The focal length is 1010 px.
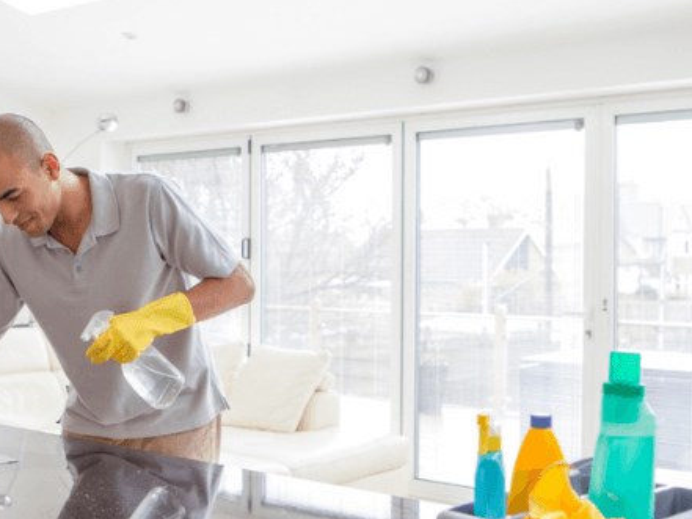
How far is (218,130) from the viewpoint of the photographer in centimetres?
620

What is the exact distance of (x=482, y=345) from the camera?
5419 mm

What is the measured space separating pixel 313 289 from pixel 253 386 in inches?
39.8

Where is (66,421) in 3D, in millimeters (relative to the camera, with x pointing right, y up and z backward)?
(-601, -349, -2124)

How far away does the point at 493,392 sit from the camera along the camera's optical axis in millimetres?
5401

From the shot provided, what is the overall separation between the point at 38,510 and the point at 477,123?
4.22 meters

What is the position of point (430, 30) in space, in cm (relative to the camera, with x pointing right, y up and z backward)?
(40, 108, -482)

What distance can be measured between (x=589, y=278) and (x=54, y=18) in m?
3.09

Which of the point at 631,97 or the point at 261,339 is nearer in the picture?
the point at 631,97

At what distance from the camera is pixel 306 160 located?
602 cm

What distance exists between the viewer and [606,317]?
494 centimetres

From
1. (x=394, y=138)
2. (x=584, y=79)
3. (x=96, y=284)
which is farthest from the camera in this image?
(x=394, y=138)

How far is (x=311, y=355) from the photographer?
511 centimetres

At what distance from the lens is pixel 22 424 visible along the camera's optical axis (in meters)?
4.78

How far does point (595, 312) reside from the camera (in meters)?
4.96

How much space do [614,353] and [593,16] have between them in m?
3.67

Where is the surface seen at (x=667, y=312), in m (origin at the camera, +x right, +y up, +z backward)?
(1.50, -0.25, -4.85)

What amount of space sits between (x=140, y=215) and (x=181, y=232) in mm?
95

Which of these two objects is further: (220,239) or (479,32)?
(479,32)

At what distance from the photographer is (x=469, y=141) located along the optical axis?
542cm

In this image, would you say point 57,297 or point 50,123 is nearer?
point 57,297

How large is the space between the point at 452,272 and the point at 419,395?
28.2 inches

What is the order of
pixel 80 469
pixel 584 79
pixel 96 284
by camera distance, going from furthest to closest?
pixel 584 79 → pixel 96 284 → pixel 80 469
